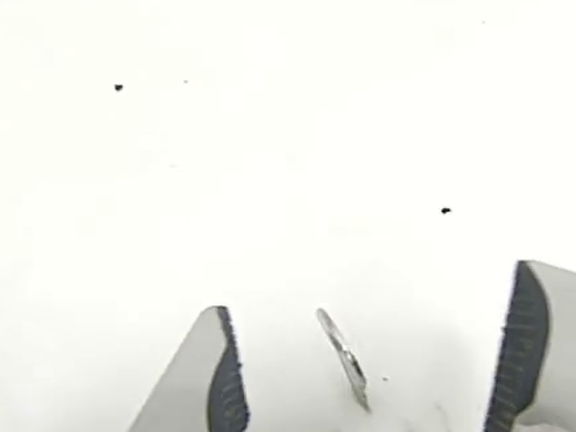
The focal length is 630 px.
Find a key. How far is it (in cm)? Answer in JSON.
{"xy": [345, 360], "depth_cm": 15.8}
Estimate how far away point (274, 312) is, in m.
0.16
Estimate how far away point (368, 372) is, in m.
0.16
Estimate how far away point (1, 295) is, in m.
0.16
